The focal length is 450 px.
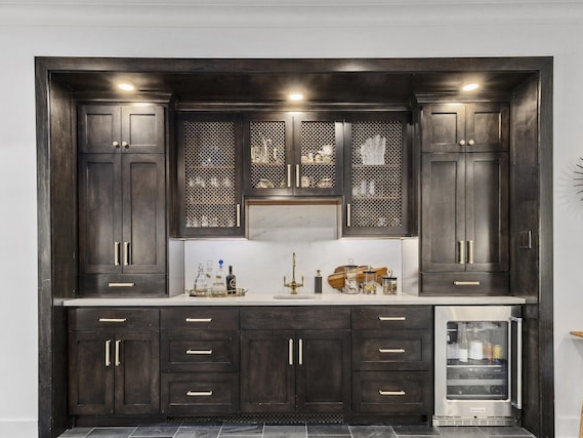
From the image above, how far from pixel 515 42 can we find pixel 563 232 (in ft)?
4.19

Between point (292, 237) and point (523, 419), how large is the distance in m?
2.14

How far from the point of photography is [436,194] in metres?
3.35

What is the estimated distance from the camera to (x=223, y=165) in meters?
3.55

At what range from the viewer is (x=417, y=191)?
133 inches

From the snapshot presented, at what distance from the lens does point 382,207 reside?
3.57 m

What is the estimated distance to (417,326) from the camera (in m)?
3.16

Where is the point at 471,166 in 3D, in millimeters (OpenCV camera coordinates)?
(1346, -390, 3352)

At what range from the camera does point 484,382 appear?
3.19m

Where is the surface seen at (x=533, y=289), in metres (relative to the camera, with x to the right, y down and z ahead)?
(1.64, 0.48, 3.04)

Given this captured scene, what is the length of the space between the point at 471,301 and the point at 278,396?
1515 mm

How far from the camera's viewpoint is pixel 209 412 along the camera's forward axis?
10.3 ft

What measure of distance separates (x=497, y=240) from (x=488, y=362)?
2.91ft

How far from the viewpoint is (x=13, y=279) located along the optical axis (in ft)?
9.65

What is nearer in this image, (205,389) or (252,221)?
(205,389)

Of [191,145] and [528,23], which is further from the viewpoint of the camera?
[191,145]

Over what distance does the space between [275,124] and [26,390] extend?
2548mm

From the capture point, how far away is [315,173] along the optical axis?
3569 millimetres

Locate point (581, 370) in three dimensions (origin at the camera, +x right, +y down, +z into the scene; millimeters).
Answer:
(1891, 989, 2933)

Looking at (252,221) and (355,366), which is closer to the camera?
(355,366)

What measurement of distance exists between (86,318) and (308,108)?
2261 millimetres
